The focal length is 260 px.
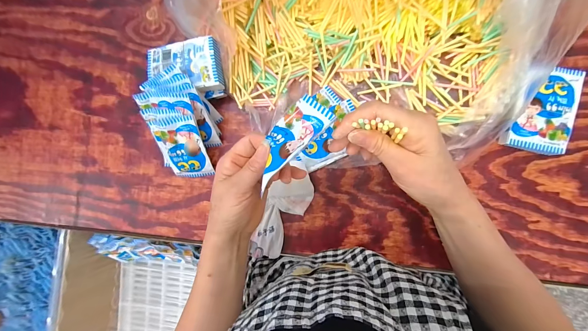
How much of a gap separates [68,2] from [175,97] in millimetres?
311

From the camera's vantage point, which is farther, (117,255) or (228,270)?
(117,255)

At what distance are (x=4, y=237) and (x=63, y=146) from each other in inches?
17.36

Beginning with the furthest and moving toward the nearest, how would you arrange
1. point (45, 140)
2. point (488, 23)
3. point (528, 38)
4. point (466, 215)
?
1. point (45, 140)
2. point (488, 23)
3. point (528, 38)
4. point (466, 215)

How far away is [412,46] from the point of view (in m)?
0.36

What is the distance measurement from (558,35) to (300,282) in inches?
14.17

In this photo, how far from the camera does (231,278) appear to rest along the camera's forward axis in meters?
0.31

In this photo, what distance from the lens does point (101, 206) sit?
441 mm

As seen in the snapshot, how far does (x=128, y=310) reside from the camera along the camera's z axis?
2.204ft

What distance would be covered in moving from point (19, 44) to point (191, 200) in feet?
1.38

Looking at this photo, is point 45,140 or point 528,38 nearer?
point 528,38

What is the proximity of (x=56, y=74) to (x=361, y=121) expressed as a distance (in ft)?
1.75

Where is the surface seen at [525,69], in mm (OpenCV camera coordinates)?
(270, -112, 305)

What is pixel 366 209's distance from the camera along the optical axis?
15.25 inches

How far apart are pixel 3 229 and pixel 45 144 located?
0.41 m

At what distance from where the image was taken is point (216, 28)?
0.37 meters

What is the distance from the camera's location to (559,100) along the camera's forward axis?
0.33 metres

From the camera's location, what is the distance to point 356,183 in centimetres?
38.9

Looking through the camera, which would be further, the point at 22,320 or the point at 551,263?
the point at 22,320

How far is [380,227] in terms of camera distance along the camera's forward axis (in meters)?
0.38

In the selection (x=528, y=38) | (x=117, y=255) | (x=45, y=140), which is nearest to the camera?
(x=528, y=38)

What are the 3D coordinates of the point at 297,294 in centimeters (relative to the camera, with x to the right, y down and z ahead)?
(0.3, 11.5, 23.3)

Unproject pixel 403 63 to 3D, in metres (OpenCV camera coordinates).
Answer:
(0.154, -0.144, 0.369)
